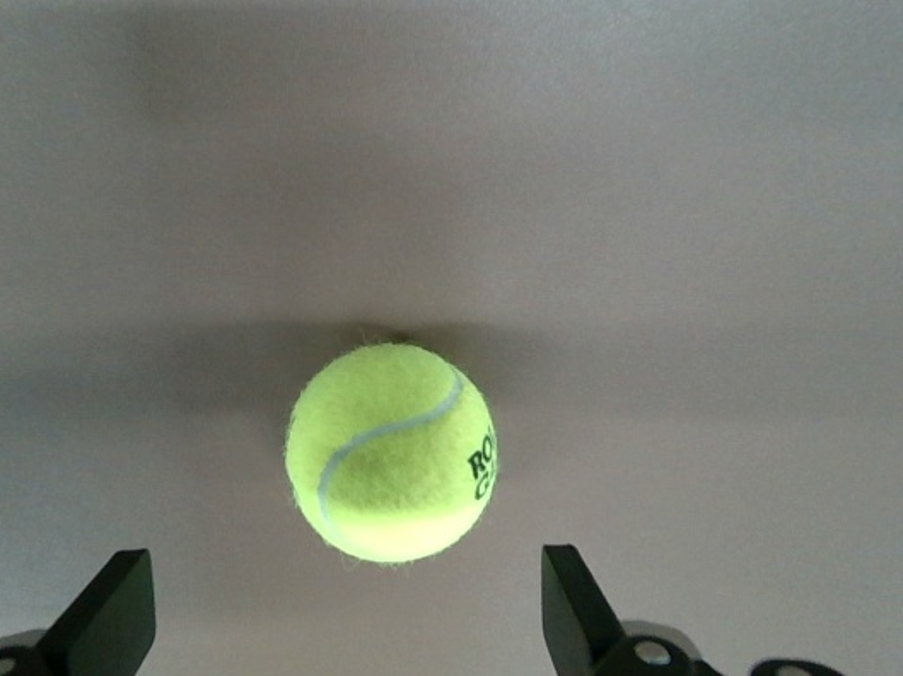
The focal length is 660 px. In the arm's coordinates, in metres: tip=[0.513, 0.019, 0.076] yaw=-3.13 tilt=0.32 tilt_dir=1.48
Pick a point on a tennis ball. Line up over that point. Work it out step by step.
Tennis ball: pixel (390, 442)
Where the gripper would land: (354, 493)
Error right in the image ≈ 0.010 m
Error up in the image ≈ 0.012 m
Image right, in the arm's axes = (cos(yaw), sin(yaw)) = (cos(-3.13), sin(-3.13)) = (-1.000, -0.012)
Image up, in the arm's axes = (-sin(yaw), cos(yaw)) = (0.012, -1.000)
Move = error right × image right + error up × image up = 0.010 × (-1.000, -0.012) + 0.012 × (0.012, -1.000) = (-0.010, -0.012) m
Goal = tip + move = (0.513, 0.019) + (-0.010, -0.012) = (0.503, 0.007) m
Distance to move = √((-0.010)² + (-0.012)²) = 0.016 m
Lined up already (within 0.02 m)? 0.016 < 0.02, so yes
